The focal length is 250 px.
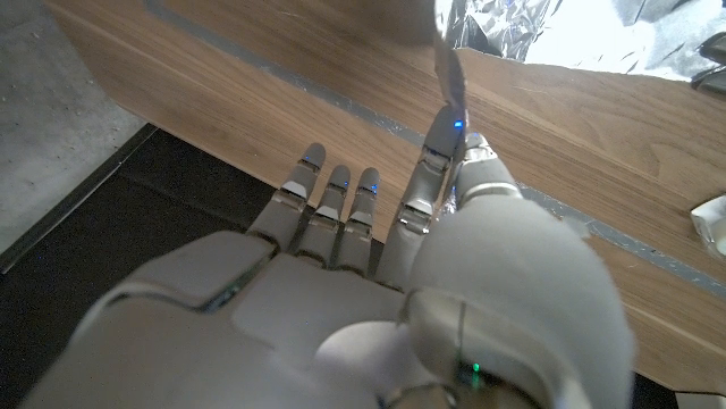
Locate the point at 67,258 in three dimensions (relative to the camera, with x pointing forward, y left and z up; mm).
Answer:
(417, 496, -69)

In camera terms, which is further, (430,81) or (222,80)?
(222,80)

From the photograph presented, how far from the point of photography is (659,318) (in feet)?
1.246

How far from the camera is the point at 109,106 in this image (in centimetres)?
52.6

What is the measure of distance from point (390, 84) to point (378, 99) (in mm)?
23

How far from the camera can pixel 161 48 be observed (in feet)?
1.180

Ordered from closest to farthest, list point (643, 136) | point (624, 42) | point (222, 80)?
point (624, 42) → point (643, 136) → point (222, 80)

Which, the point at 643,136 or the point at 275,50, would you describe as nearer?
the point at 643,136

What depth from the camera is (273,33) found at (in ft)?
0.922

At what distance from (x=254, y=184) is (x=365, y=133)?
1.012 ft

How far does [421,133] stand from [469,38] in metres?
0.103

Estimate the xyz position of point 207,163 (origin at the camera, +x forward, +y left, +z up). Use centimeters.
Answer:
(54.1, 34.5, 10.0)

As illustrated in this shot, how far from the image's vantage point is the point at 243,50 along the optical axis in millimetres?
311

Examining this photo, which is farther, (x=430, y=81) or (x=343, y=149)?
(x=343, y=149)

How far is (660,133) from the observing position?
0.709 ft

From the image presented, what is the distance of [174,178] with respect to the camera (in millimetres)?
514

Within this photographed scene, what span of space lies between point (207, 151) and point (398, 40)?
0.459 metres

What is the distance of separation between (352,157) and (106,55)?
1.454 ft

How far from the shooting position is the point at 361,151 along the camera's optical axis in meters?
0.359

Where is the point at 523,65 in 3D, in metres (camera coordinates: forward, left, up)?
(0.217, -0.134, 0.118)

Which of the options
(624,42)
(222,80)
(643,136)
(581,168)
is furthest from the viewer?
(222,80)

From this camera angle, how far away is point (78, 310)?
0.378m

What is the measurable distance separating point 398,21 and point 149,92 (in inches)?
18.67
